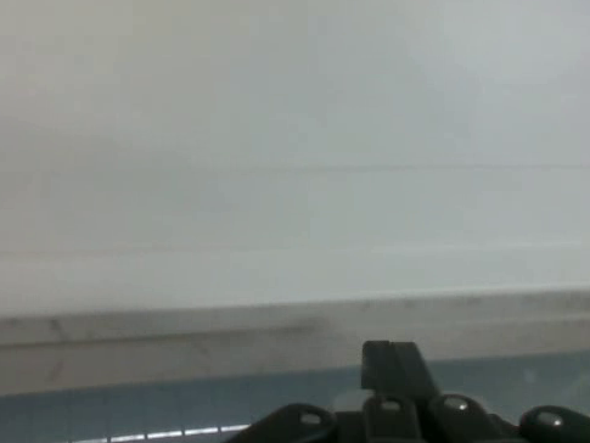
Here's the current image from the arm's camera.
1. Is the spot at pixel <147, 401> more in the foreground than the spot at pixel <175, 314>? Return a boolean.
false
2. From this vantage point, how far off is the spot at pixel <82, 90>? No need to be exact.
about 26 cm
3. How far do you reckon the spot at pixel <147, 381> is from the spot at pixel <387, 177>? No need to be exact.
about 11 cm
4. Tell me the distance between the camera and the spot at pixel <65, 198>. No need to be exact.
about 23 cm
